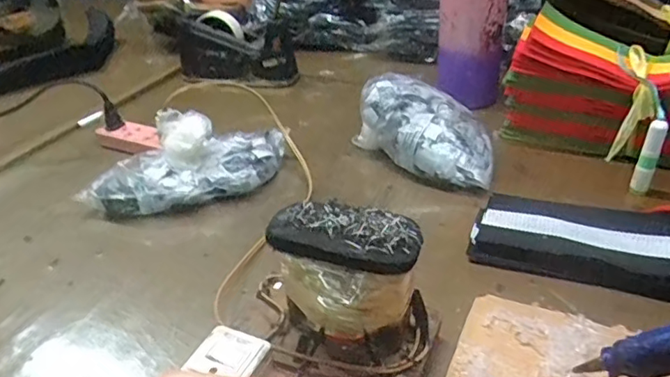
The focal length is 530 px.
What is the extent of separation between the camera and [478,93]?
81.0 cm

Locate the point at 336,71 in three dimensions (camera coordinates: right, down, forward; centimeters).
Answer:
(0.3, -23.5, 107.1)

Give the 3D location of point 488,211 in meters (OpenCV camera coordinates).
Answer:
(0.156, 0.024, 0.542)

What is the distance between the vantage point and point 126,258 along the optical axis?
549mm

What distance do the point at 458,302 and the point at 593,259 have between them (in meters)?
0.127

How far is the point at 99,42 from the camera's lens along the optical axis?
1.141 metres

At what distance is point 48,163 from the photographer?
0.716 metres

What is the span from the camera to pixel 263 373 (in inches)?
14.77

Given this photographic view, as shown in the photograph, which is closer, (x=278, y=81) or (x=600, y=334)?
(x=600, y=334)

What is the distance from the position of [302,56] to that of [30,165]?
22.07 inches

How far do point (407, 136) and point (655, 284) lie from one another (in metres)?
0.292

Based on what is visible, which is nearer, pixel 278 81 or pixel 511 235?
pixel 511 235

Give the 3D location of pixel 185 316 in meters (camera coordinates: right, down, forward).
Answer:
(-0.132, 0.113, 0.471)

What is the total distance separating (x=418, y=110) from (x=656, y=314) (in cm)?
32.5

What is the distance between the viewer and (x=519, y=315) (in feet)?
1.443

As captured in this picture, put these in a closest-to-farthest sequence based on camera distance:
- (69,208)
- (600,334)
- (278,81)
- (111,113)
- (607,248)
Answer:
1. (600,334)
2. (607,248)
3. (69,208)
4. (111,113)
5. (278,81)

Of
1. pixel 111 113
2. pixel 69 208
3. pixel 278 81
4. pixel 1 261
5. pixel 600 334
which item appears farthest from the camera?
pixel 278 81

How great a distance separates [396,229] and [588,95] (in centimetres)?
40.1

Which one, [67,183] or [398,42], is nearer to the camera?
[67,183]

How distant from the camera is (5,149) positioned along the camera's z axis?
0.769 metres

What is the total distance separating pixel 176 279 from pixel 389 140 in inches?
11.59

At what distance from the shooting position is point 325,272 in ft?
1.177

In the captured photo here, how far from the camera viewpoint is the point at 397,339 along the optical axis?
39.3 cm
